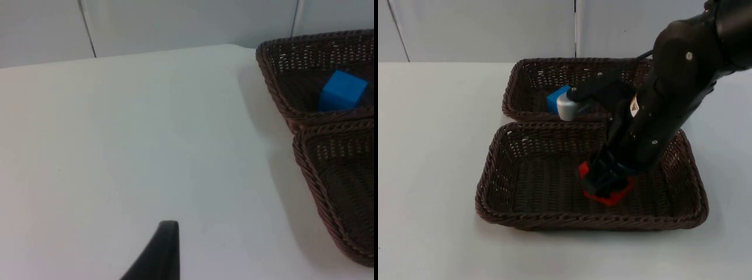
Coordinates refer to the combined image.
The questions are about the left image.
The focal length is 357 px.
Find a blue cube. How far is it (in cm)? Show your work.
Pixel: (343, 90)
Opposite edges: (323, 87), (359, 102)
Size in the image = sqrt((359 - 323)**2 + (102 - 87)**2) = 39 px
Real size ~ 5.3 cm
Depth = focal length * real size / size in the image = 357 * 5.3 / 39 = 48.5 cm
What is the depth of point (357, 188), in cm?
47.1
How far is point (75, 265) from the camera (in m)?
0.430
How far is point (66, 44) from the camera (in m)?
0.676
